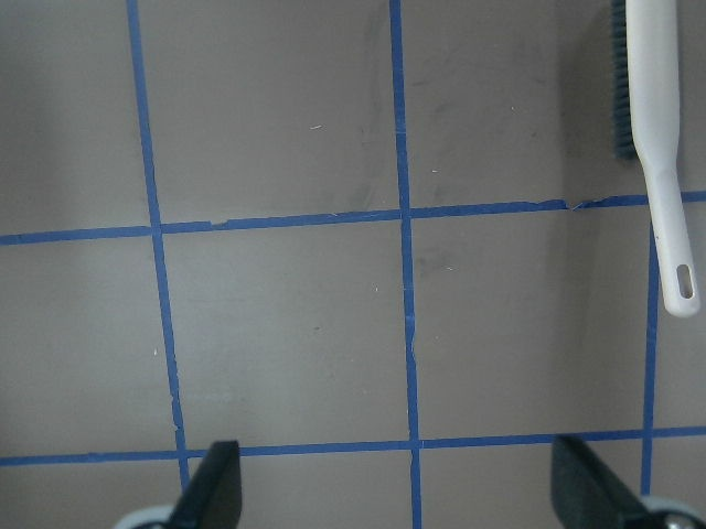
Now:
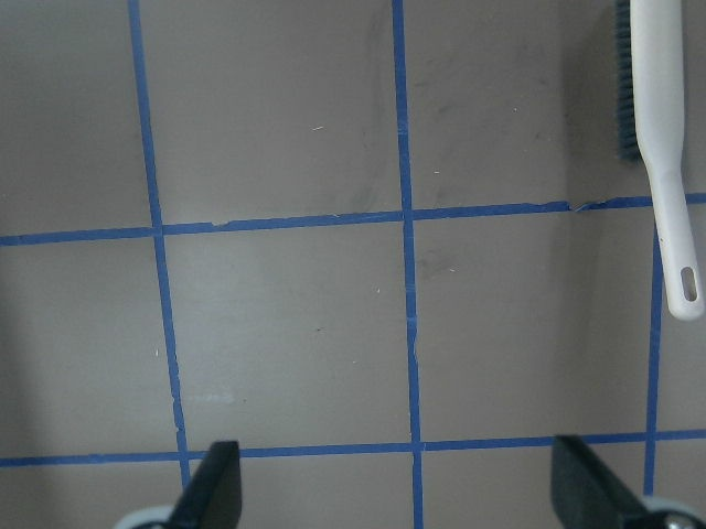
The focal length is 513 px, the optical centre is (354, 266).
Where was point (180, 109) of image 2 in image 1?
[178, 108]
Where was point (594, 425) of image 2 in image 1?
[591, 423]
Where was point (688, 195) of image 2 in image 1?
[684, 193]
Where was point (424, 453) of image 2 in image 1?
[422, 451]
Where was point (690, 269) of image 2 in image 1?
[685, 266]
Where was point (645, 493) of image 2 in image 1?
[643, 492]
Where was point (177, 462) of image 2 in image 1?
[175, 460]
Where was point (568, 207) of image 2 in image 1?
[565, 206]
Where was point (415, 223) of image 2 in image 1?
[413, 221]
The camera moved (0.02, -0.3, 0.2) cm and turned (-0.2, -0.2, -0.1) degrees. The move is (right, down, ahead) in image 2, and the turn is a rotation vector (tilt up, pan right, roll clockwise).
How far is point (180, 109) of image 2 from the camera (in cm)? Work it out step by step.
Same point in image 1: (178, 108)
Lens distortion: small
With the camera's turn undone = (178, 108) rotated by (0.2, 0.2, 0.1) degrees = (180, 106)
Disparity in y = 106 - 109 = -3 px, too small to triangulate
Estimated depth ~ 48.0 cm
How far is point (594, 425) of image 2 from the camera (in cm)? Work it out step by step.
Same point in image 1: (591, 423)
Lens distortion: small
With the camera's turn undone = (591, 423) rotated by (0.2, 0.2, 0.1) degrees = (593, 422)
Disparity in y = 422 - 425 = -3 px, too small to triangulate
Estimated depth ~ 51.7 cm
